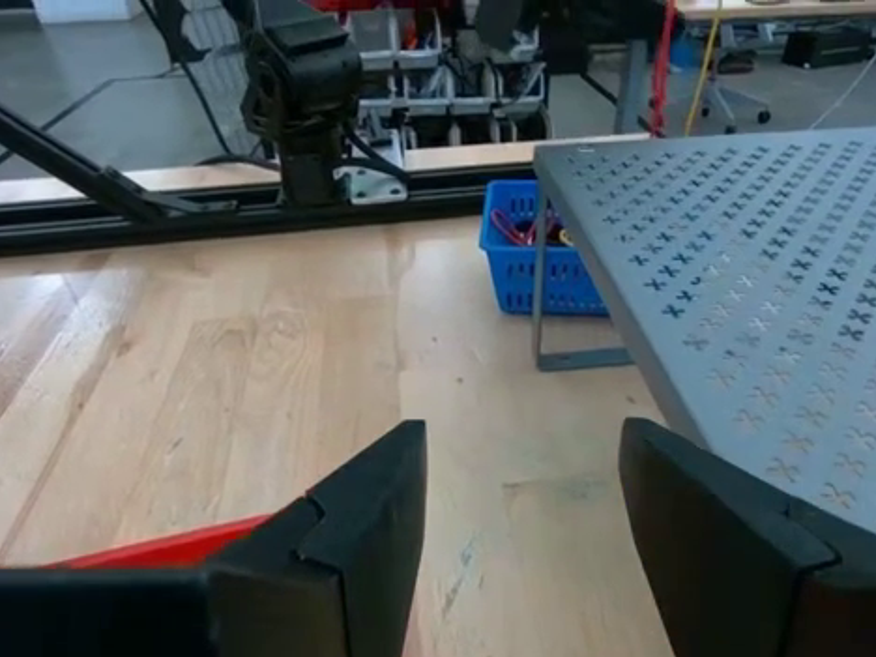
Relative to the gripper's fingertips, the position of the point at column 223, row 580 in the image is lower.
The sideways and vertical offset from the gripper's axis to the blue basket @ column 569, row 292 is 5.9 cm right and 5.6 cm down.
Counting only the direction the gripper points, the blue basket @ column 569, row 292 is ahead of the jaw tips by 28.9 cm.
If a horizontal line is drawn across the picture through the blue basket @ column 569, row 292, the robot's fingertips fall below it.
